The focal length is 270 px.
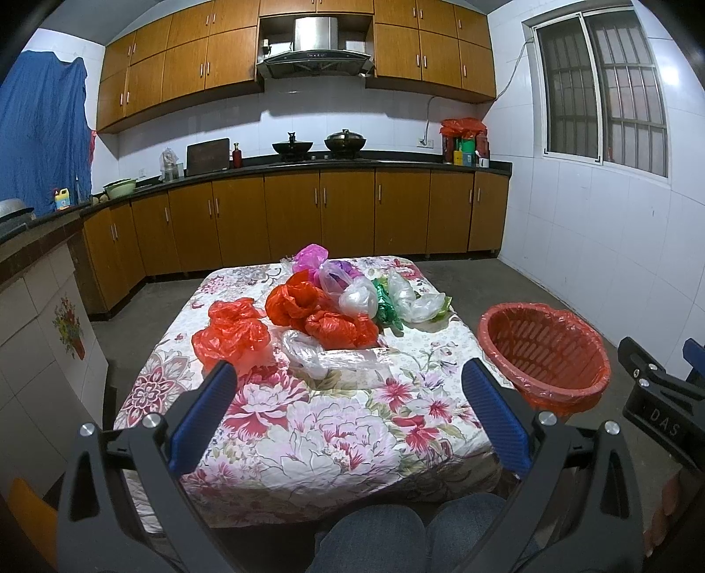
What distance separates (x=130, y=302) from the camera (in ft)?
4.996

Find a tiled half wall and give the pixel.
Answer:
(39,318)

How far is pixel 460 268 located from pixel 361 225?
2.720 ft

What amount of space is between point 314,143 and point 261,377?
2185 mm

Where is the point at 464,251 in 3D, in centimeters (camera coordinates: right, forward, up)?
(94.0, 209.5, 29.9)

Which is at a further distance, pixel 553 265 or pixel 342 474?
pixel 553 265

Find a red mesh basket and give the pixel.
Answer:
(544,352)

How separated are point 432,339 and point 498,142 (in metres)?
2.315

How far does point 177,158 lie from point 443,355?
2.467m

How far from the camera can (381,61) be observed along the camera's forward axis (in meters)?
1.506

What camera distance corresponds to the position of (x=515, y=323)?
0.500 m

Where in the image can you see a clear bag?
[326,355]

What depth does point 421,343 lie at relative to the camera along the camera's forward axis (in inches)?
16.08

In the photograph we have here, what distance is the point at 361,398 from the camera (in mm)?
312

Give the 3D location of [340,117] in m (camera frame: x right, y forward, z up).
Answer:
(-0.091, 1.988, 1.456)

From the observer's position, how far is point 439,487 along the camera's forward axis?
254 mm

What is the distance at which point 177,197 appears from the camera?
5.143 feet

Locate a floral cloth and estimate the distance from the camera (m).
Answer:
(334,432), 0.266 m

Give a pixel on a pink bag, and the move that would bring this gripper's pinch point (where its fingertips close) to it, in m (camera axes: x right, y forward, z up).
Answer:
(310, 255), offset (-0.064, 0.299, 0.086)

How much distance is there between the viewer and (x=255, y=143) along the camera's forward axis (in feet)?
6.465

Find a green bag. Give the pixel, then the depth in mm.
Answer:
(385, 306), 442 mm

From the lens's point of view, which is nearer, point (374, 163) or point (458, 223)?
point (374, 163)

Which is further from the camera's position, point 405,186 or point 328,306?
point 405,186
